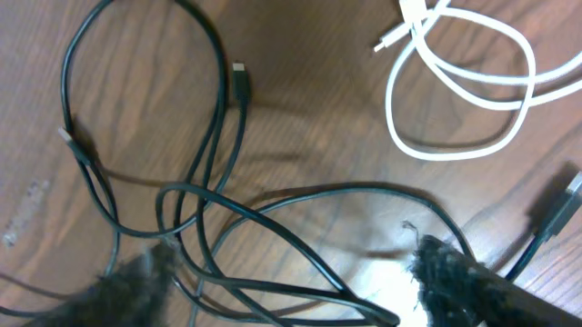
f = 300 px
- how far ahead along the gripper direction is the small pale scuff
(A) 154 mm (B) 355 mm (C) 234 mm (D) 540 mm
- A
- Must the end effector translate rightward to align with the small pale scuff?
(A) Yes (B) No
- B
